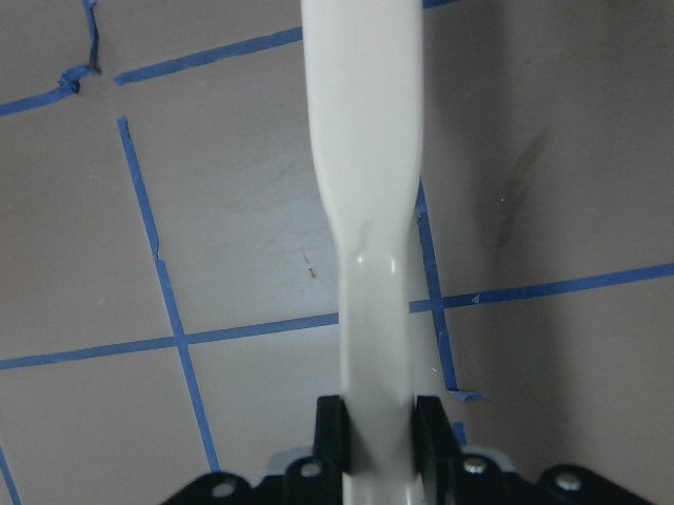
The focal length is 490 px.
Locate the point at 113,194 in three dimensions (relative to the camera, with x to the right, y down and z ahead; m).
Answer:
(-0.204, -0.054, 0.440)

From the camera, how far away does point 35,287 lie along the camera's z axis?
0.47m

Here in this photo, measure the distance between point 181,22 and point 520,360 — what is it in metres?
0.40

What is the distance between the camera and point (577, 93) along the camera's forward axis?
0.37 meters

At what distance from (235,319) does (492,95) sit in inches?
11.42

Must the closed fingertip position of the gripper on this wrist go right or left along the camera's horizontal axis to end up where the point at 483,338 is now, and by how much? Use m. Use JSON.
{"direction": "right", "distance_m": 0.111}

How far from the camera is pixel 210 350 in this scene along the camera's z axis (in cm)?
45.8

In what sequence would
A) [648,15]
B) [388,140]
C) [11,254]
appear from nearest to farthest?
[388,140] → [648,15] → [11,254]

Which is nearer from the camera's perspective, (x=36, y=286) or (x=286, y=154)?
(x=286, y=154)

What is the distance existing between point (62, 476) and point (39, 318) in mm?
176

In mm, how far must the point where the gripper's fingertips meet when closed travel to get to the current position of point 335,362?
286

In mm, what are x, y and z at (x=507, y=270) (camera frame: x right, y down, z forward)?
(138, 14, 404)

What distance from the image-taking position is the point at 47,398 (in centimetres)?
49.6

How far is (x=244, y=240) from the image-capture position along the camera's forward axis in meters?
0.43

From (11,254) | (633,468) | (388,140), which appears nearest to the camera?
(388,140)

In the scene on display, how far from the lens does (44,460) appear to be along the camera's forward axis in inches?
20.19

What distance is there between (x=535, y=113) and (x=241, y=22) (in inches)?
9.58

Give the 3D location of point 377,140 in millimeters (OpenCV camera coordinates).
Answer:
(12, -36, 156)

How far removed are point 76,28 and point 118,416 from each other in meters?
0.36

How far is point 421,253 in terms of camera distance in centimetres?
41.1

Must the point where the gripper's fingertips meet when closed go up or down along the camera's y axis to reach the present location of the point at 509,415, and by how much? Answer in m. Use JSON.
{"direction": "down", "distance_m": 0.084}

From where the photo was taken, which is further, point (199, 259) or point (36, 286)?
point (36, 286)

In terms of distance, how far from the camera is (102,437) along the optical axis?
49.6cm

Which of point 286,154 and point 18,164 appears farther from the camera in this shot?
point 18,164

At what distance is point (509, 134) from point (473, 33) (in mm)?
81

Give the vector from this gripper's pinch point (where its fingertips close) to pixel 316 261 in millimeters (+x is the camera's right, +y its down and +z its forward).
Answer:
(-33, -51, 266)

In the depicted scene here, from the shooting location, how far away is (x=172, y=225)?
438 mm
